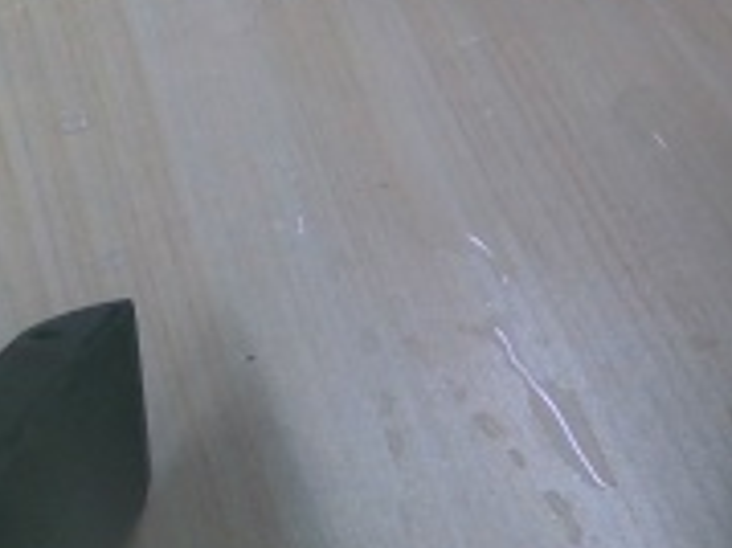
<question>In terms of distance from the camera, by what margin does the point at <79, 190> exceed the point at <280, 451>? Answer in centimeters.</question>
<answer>2.1 cm</answer>
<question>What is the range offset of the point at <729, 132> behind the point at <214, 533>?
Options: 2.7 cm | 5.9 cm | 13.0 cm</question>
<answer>2.7 cm</answer>
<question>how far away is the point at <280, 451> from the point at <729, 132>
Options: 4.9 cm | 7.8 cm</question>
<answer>7.8 cm</answer>
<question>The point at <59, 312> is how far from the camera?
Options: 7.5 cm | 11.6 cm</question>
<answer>11.6 cm</answer>
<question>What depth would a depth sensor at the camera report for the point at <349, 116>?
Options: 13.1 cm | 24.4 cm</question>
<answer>13.1 cm</answer>
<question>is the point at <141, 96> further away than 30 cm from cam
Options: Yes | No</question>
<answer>No</answer>
